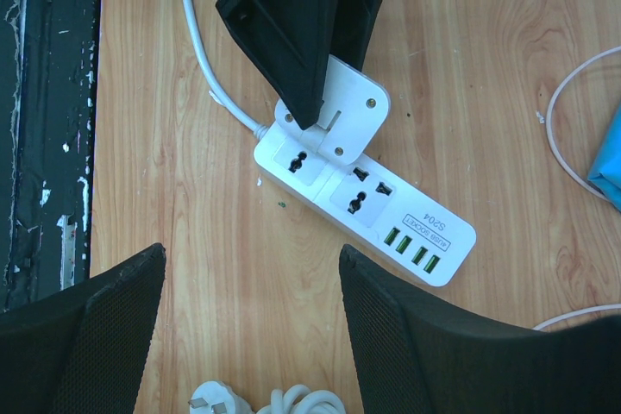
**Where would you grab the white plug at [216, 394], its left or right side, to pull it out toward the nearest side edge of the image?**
left

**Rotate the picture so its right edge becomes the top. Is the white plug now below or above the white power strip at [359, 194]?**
below

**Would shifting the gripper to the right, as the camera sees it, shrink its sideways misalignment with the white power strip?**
yes

